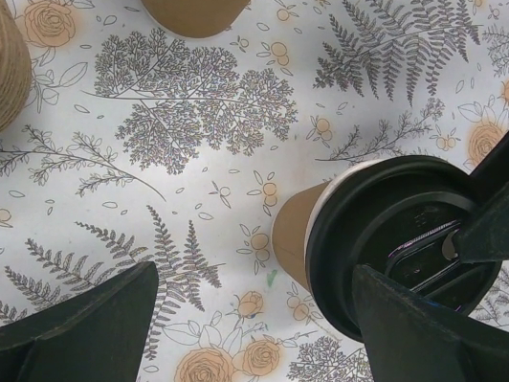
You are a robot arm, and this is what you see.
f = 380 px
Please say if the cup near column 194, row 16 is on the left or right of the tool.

For the cup near column 194, row 16, it's left.

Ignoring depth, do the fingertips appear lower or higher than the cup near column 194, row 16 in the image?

The fingertips are lower in the image.

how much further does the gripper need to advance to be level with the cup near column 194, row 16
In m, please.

0.130 metres more.

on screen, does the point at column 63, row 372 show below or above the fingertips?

In the picture, the point at column 63, row 372 is below the fingertips.

